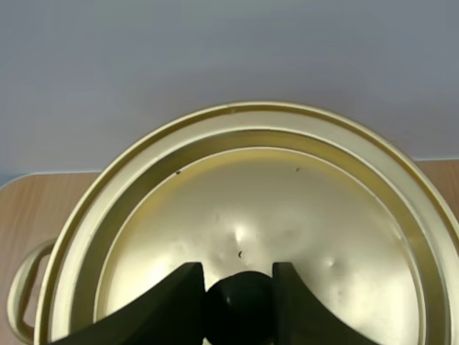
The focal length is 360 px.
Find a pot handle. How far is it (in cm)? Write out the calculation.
Location: (23, 283)
Edge pixels: (17, 337), (36, 247)
Apparent span = √((36 − 17)² + (337 − 247)²) = 92 px
Physical span ≈ 4.2 cm
Depth = focal length × physical span ÷ apparent span = 360 × 4.2 ÷ 92 = 16.4 cm
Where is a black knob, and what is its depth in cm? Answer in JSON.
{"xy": [238, 302], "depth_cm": 11.4}
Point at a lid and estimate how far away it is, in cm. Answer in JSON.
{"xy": [234, 188], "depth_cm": 15.2}
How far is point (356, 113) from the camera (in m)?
0.207
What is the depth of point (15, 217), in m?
0.290
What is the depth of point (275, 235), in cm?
14.5
